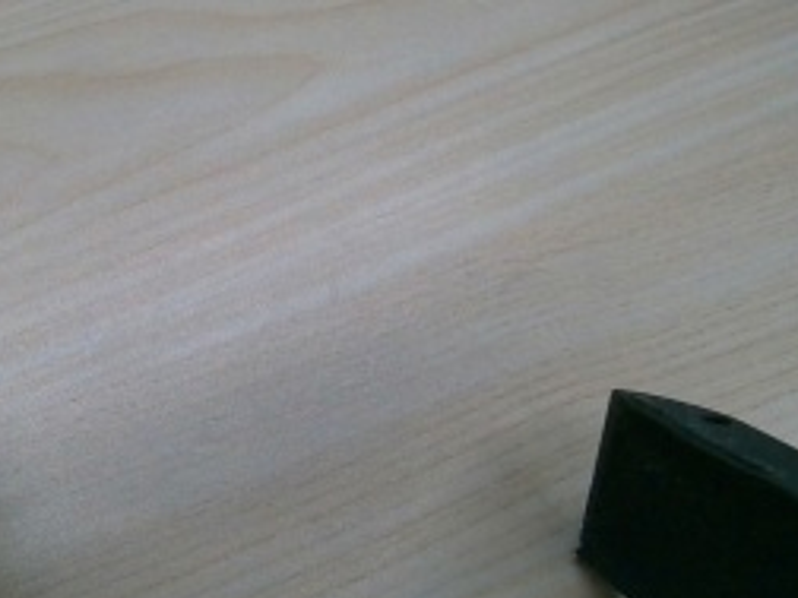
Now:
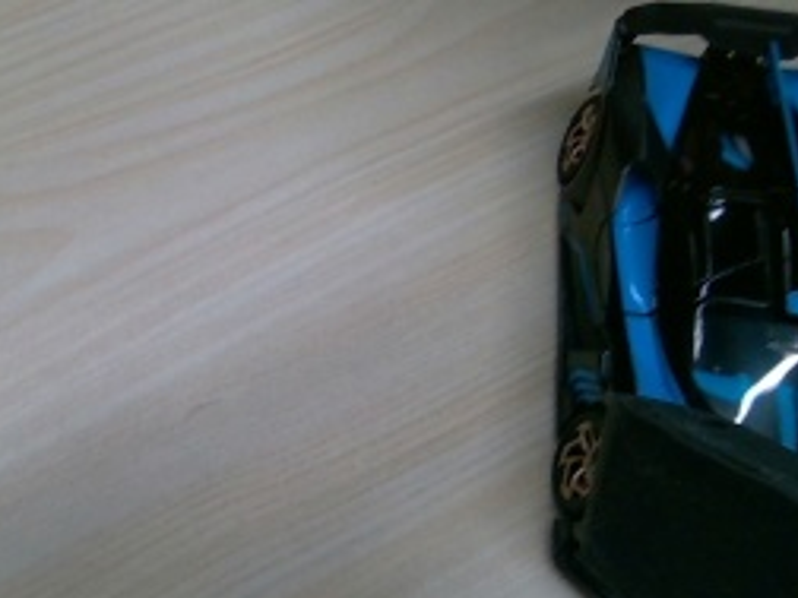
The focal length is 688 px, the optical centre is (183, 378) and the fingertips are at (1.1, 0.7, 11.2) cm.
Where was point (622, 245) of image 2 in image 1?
out of view
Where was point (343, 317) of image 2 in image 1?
[701, 181]
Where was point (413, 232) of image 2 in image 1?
[778, 88]
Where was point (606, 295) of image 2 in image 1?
out of view
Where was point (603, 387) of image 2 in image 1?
out of view
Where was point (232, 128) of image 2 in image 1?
out of view
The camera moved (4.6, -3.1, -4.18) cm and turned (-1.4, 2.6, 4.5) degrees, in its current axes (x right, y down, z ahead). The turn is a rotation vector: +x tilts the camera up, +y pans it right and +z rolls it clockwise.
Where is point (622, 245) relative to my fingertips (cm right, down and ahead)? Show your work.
In image 1: out of view, so can't triangulate
Depth by eye ≈ 14.7 cm
Right of the camera = (x − centre x) × depth ÷ focal length = (622 − 183) × 14.7 ÷ 688 = 9.4 cm
Down from the camera = (y − centre y) × depth ÷ focal length = (245 − 378) × 14.7 ÷ 688 = -2.8 cm
Offset = (right, down, depth) − fingertips = (9.4, -2.8, 14.7) − (1.1, 0.7, 11.2) = (8.3, -3.5, 3.5) cm
Between the fingers? no
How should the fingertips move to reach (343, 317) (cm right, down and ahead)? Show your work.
In image 1: (701, 181)
Lens distortion: small
Without the rotation = (701, 181) rotated by (1.4, -2.6, -4.5) degrees = (640, 131)
Shift in x = 640 − 343 = 297 px
Pixels from centre = 640 − 183 = 457 px
Depth = (focal length × move right − pixels from centre × move ahead) ÷ shift = (688 × 4.6 − 457 × (-4.18)) ÷ 297 = (3164.8 − (-1910.26)) ÷ 297 = 5075.06 ÷ 297 = 17.1 cm
Right of the camera = (x − centre x) × depth ÷ focal length = (343 − 183) × 17.1 ÷ 688 = 4.0 cm
Down from the camera = (y − centre y) × depth ÷ focal length = (317 − 378) × 17.1 ÷ 688 = -1.5 cm
Offset = (right, down, depth) − fingertips = (4.0, -1.5, 17.1) − (1.1, 0.7, 11.2) = (2.9, -2.2, 5.9) cm
Between the fingers? no
